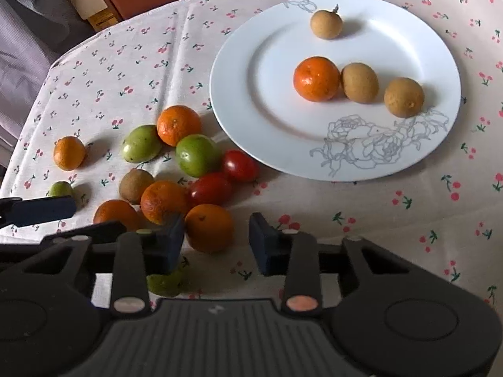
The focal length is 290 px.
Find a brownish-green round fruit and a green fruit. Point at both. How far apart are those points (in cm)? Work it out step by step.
Brownish-green round fruit: pixel (136, 181), depth ≈ 20.1 cm
Green fruit: pixel (198, 154), depth ≈ 19.2 cm
Gap across the image ≈ 4.8 cm
Depth gap = 20.1 − 19.2 = 0.9 cm
Straight-line distance = √(gap across the image² + depth gap²) = √(4.8² + 0.9²) = 4.9 cm
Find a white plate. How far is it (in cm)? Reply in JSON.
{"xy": [340, 140], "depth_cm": 18.0}
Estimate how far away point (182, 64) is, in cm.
28.5
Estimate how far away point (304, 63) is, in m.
0.19
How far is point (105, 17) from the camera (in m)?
0.53
